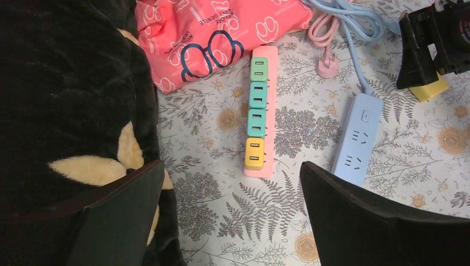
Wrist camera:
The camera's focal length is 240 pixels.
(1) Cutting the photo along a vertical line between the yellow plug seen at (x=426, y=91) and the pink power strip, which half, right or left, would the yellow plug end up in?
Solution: Right
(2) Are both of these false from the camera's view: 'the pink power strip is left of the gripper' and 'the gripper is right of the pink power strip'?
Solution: Yes
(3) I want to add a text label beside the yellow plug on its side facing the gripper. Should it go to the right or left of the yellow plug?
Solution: Left
